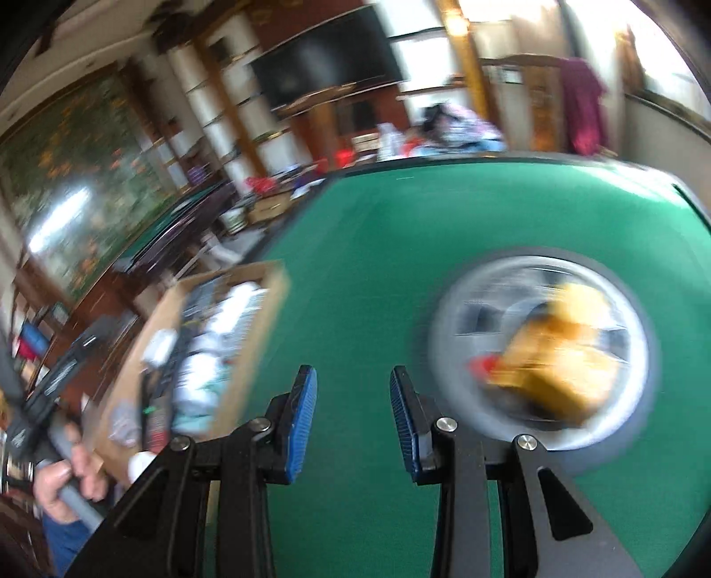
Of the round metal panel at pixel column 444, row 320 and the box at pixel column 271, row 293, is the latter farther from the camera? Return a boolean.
True
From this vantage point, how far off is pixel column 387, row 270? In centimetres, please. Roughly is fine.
Approx. 31 cm.
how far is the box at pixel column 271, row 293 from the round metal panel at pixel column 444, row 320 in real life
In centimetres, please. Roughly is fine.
Approx. 19 cm.
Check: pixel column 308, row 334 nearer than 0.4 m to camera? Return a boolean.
True
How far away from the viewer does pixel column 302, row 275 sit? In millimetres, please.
Approx. 357 mm.
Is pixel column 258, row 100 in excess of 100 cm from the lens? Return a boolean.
True
